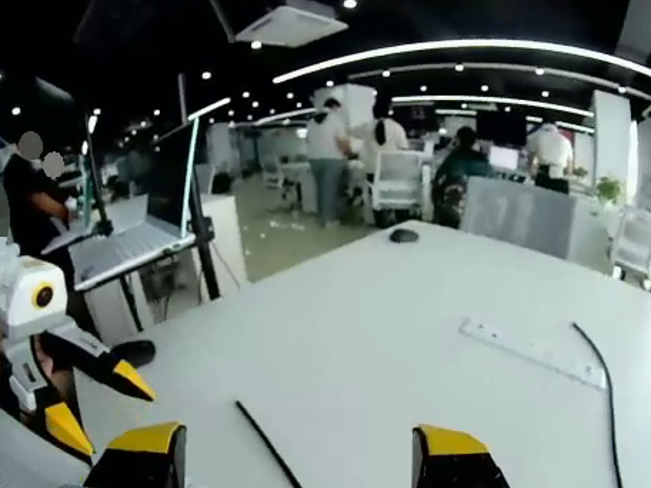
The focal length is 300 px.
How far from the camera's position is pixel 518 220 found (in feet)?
3.01

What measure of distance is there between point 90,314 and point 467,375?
1970 mm

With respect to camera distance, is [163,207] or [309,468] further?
[163,207]

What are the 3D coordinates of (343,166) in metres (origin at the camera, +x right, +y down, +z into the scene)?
(0.227, -0.937, 3.562)

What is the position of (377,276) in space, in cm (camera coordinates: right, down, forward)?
(12.5, 7.5, 71.3)

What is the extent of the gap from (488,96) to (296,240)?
14.674ft

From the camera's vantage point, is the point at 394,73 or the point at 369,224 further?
the point at 394,73

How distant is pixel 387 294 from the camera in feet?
2.05

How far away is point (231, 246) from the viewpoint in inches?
79.22

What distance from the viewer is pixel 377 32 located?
3.41 m

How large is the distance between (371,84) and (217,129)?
115.23 inches

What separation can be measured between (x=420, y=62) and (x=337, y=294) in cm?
523.9

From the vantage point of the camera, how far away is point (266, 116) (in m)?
5.34

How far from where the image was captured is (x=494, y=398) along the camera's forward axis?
1.069 feet

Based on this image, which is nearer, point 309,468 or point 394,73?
point 309,468

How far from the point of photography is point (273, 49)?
3785mm

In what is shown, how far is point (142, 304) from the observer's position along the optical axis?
5.121 ft
